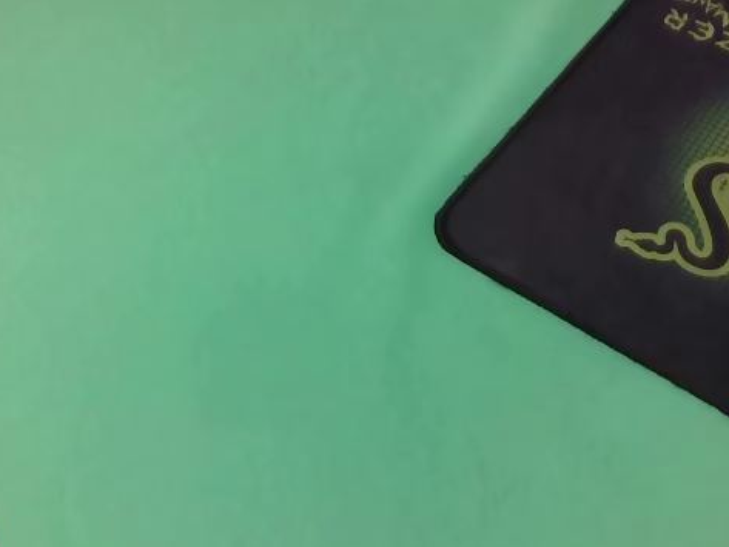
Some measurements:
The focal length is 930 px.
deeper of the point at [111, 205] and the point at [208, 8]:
point at [208, 8]
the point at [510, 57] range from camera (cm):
49.1
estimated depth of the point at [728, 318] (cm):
40.3
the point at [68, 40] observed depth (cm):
50.2
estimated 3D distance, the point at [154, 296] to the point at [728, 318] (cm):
24.8
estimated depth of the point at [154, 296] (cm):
41.2
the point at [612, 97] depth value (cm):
47.2
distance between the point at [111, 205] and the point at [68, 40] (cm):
11.7
